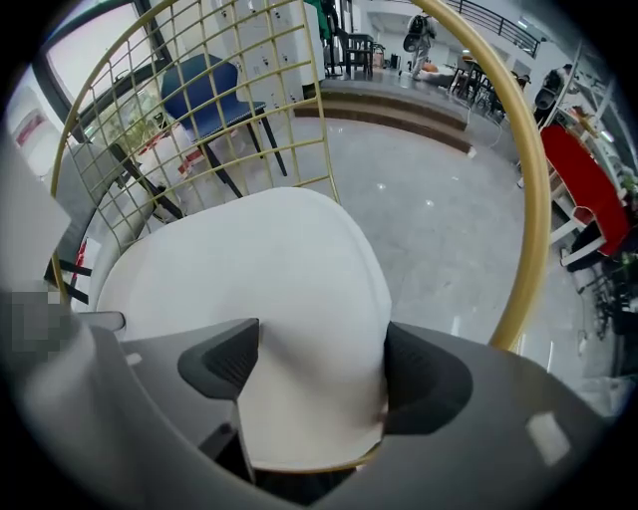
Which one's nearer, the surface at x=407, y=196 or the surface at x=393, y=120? the surface at x=407, y=196
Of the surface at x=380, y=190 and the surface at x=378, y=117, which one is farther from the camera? the surface at x=378, y=117
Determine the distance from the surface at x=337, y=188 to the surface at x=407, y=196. 0.377 meters
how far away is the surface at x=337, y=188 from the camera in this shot 0.771 meters
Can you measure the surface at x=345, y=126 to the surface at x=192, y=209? 1.396 meters
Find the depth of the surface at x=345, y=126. 1.102 meters
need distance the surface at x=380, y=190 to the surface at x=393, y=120 0.940 meters
